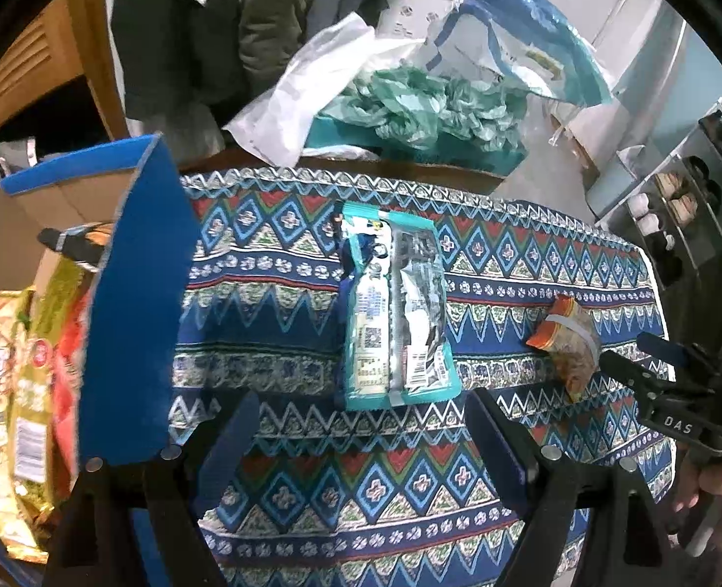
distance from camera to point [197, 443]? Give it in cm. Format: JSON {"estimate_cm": 7}
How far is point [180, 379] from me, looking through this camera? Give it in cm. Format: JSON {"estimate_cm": 18}
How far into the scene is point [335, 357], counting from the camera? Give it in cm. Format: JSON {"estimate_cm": 21}
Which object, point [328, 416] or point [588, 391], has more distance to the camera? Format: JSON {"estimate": "point [588, 391]"}
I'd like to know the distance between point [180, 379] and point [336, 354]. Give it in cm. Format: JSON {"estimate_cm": 12}
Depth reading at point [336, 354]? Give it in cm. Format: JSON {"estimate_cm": 21}
